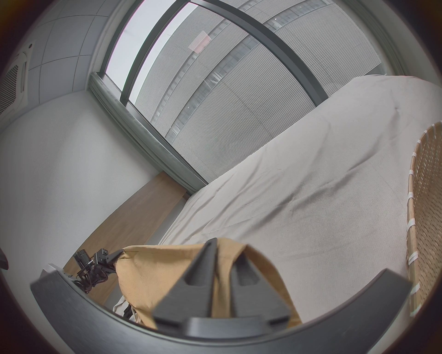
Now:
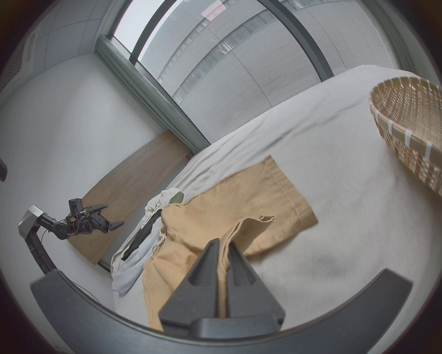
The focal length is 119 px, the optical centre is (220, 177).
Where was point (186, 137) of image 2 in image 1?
[182, 178]
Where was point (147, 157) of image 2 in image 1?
[142, 203]
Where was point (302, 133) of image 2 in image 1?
[306, 207]
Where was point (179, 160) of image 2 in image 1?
[176, 202]
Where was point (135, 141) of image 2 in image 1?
[129, 186]
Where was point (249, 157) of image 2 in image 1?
[242, 232]
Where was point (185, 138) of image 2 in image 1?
[180, 179]
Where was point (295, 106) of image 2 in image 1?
[293, 146]
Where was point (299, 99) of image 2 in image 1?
[296, 134]
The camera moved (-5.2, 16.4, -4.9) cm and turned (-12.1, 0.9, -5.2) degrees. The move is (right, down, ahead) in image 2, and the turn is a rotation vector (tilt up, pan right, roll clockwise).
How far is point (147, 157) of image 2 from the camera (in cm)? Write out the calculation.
Match in image 1: (142, 203)
Lens distortion: too large to triangulate
Depth ≈ 108.2 cm
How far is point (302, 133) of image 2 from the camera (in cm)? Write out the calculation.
Match in image 1: (306, 207)
Lens distortion: too large to triangulate
Depth ≈ 29.5 cm
